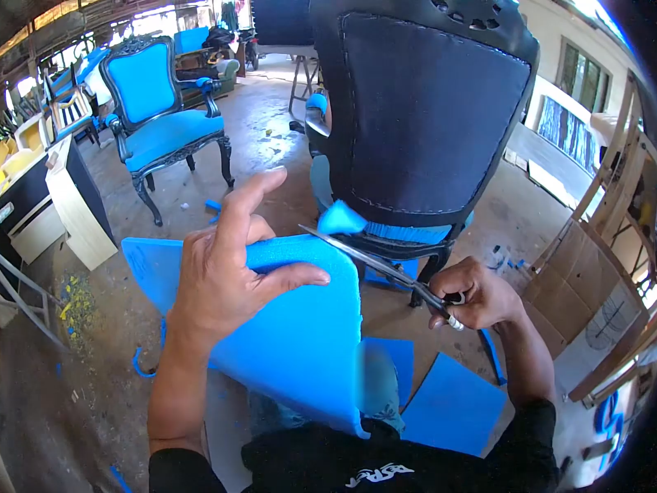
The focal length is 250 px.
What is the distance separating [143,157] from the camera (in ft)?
3.167

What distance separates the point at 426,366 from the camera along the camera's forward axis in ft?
2.759

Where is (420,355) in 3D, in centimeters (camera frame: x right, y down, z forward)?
(37.2, 41.9, 87.7)

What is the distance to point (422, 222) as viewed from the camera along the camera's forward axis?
63.8 cm

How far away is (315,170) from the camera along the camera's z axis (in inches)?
31.58

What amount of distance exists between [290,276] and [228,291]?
49 millimetres

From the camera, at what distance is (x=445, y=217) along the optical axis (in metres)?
0.640

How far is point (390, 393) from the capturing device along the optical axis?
1.957ft

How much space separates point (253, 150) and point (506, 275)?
1994mm

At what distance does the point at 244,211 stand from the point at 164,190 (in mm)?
1755

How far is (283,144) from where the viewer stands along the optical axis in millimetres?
1945

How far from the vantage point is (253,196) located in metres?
0.148

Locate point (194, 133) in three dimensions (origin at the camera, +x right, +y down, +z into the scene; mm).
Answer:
(-695, -606, 1107)

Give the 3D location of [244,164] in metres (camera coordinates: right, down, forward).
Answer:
(-0.598, -0.596, 1.693)

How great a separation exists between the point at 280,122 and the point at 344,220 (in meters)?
2.442

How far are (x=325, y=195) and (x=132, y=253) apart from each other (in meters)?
0.543

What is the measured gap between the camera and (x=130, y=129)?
3.401 feet
